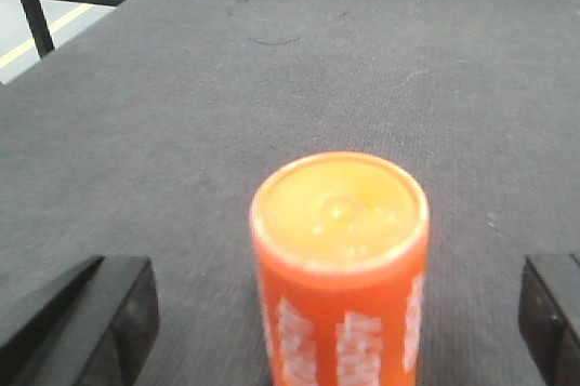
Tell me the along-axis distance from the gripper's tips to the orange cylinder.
Around 0.5 inches to go.

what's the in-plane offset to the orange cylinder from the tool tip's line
Jog 0.0 inches to the right and 0.2 inches up.

